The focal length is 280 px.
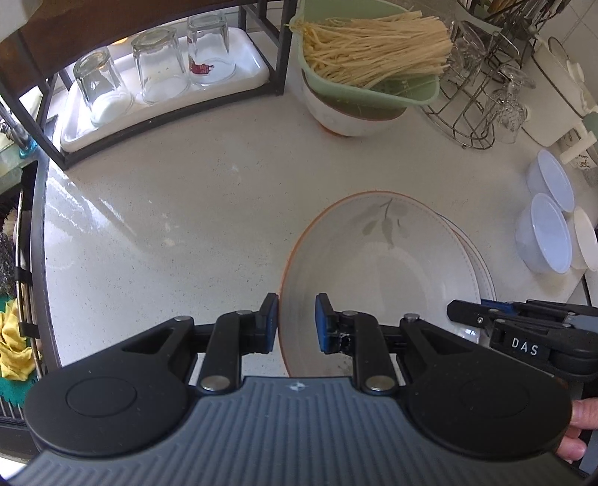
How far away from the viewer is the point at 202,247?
0.242m

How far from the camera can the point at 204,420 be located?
0.046 m

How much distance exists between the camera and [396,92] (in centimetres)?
23.1

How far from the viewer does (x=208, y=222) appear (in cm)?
25.0

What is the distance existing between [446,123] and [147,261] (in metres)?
0.413

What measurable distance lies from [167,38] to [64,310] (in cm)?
30.5

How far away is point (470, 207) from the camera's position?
30.9cm

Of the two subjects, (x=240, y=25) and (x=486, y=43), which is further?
(x=486, y=43)

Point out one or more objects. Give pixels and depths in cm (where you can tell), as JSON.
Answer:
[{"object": "white tray", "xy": [249, 70], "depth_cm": 30.2}, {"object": "wire glass rack", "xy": [467, 111]}, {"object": "white leaf-pattern plate", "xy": [373, 261], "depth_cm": 22.1}]

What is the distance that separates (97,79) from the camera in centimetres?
22.6

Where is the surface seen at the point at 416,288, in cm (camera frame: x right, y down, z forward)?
(10.1, 4.6, 22.3)

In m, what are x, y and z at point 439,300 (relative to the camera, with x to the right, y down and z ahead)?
(0.123, 0.057, 0.218)

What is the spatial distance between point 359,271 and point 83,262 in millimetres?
259

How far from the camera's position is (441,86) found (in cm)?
38.6

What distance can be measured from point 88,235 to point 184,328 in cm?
22.4

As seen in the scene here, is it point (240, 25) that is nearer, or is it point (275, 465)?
point (275, 465)

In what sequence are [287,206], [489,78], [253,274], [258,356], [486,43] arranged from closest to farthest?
[258,356], [253,274], [287,206], [486,43], [489,78]

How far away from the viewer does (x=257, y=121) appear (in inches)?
11.74
